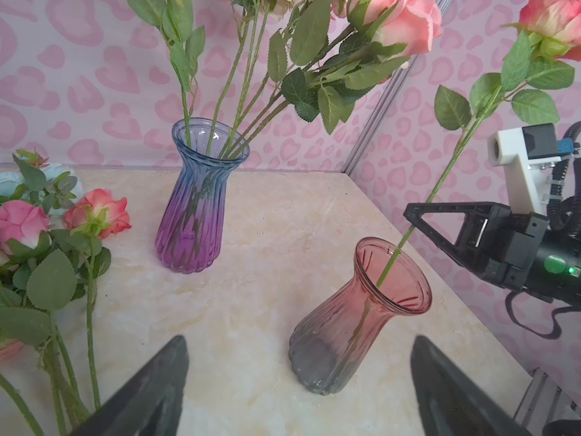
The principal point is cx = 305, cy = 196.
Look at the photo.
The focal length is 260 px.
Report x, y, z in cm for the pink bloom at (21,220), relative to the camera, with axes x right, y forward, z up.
(-31.9, 30.6, -2.3)
